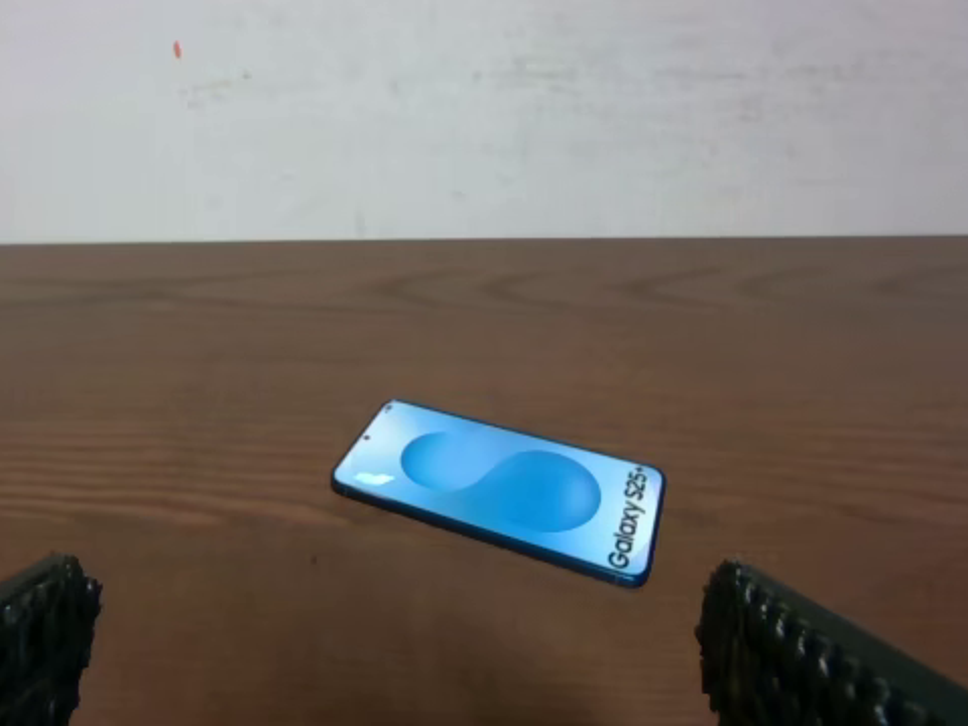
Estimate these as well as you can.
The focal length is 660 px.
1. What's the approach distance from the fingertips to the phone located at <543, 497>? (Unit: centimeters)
18.8
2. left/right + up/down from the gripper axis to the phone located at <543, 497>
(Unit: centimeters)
right: 6.9 and down: 12.7
